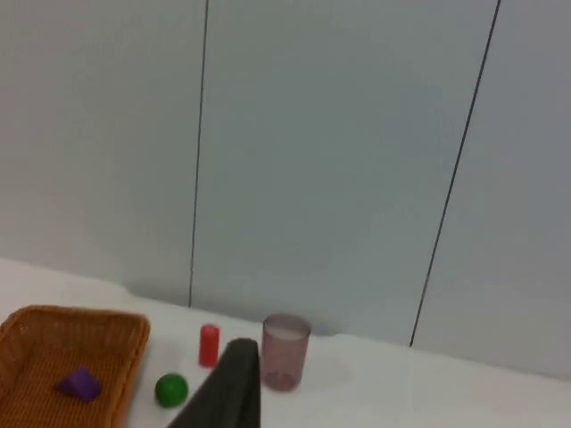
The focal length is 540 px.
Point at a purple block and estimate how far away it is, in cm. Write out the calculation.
Location: (79, 383)
Endpoints: (67, 375), (93, 399)
Apparent size = sqrt((93 - 67)**2 + (399 - 375)**2) = 35 px
True size ~ 4.8 cm
Depth = focal length * true size / apparent size = 540 * 4.8 / 35 = 74.1 cm
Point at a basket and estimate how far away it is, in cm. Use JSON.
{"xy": [53, 324], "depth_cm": 79.5}
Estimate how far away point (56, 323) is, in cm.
79.6
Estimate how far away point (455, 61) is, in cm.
74.9
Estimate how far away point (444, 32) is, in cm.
73.7
